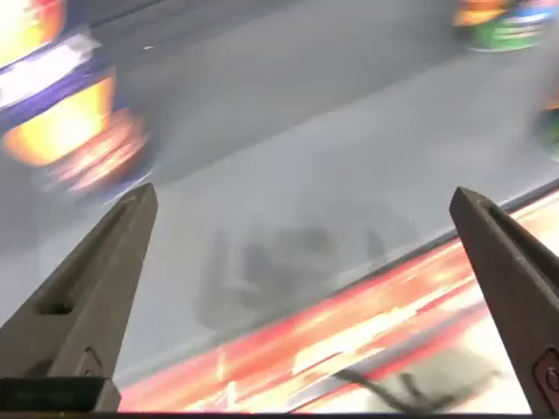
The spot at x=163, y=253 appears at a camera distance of 28 cm.
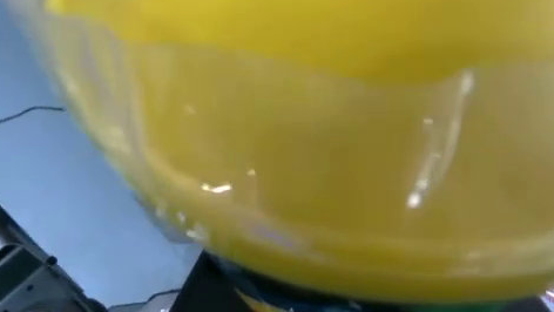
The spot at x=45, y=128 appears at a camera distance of 151 cm.
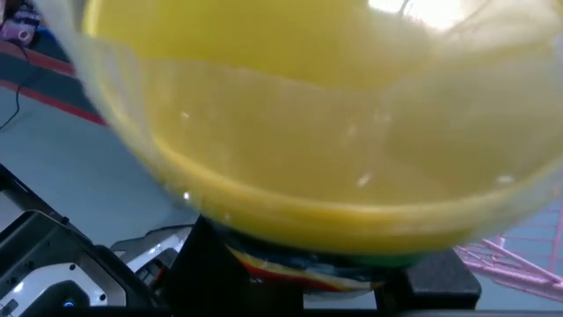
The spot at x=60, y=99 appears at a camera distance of 124 cm.
